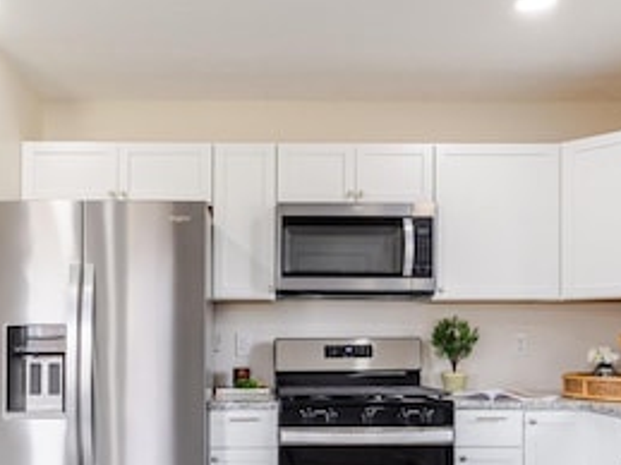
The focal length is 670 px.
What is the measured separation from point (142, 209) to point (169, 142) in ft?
2.74

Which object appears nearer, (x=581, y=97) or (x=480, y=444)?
(x=480, y=444)

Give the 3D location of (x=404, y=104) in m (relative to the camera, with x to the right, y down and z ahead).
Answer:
(0.51, -0.68, 3.91)

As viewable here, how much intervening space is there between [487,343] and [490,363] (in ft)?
0.35

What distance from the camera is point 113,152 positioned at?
3420mm

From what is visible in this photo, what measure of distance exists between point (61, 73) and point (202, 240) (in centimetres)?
122

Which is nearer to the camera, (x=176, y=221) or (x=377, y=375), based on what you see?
(x=176, y=221)

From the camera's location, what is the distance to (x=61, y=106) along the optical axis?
12.5ft

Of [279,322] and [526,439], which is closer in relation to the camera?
[526,439]

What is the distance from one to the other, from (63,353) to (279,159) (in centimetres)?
141

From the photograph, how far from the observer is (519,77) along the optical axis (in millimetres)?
3583

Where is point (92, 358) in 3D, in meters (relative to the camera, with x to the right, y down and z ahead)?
(-0.93, 0.54, 2.78)

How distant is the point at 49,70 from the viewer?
11.2ft

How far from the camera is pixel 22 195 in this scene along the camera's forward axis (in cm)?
336

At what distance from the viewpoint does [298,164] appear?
3459 millimetres

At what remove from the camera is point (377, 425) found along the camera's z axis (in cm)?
294

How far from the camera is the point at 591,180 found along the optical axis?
338cm

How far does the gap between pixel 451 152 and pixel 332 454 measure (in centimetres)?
163

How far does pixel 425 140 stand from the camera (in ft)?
12.8

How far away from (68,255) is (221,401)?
3.09 feet

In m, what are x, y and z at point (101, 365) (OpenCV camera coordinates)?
(-0.89, 0.58, 2.79)
